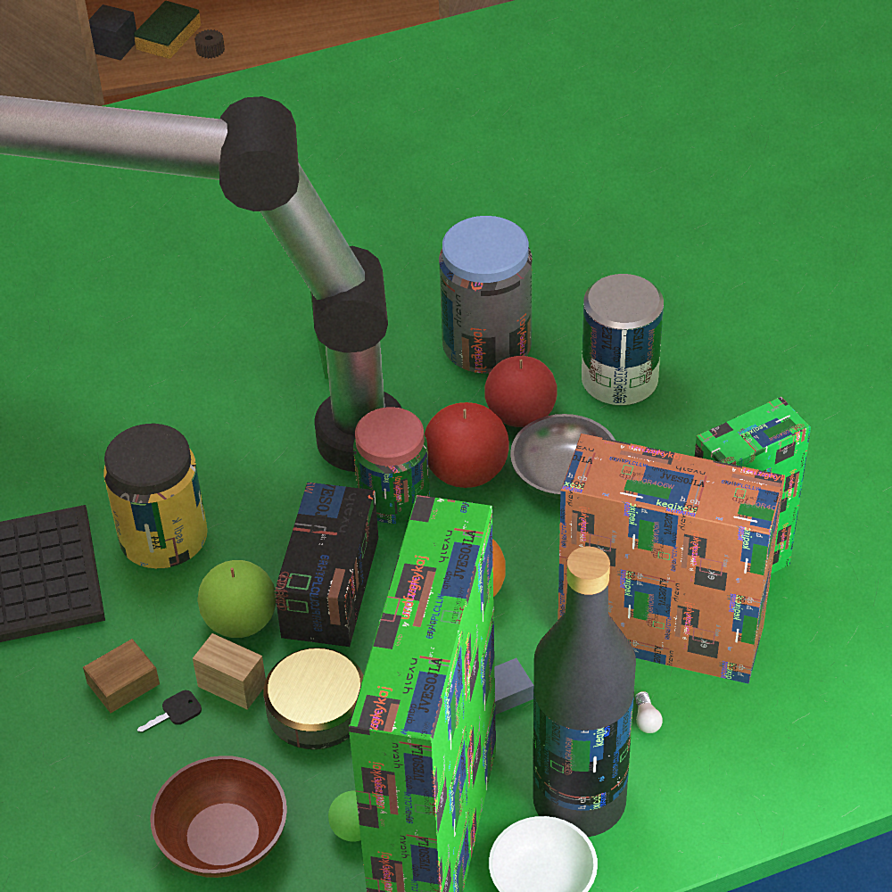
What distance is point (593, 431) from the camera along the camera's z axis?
1906mm

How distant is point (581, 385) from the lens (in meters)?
1.97

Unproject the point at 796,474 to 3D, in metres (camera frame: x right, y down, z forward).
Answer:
(0.294, 0.024, 1.719)

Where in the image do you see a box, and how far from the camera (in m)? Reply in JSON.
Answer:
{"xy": [327, 565], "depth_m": 1.744}

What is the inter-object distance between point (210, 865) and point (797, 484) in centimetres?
58.1

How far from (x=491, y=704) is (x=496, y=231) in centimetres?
50.7

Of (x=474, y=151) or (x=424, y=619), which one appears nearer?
(x=424, y=619)

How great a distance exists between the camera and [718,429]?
5.520ft

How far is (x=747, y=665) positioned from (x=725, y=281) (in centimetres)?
49.8

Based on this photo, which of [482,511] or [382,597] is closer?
[482,511]

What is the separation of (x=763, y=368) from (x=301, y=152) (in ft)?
1.89

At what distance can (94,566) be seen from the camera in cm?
181.9

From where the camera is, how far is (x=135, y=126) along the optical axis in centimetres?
167.8

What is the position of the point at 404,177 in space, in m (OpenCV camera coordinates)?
(-0.044, -0.288, 2.189)

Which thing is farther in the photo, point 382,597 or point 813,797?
point 382,597

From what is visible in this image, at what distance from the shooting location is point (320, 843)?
5.372 feet

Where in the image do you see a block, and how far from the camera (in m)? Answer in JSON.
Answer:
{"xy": [121, 675], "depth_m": 1.722}

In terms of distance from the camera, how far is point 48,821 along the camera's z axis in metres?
1.66

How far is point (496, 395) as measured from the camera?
1902 mm
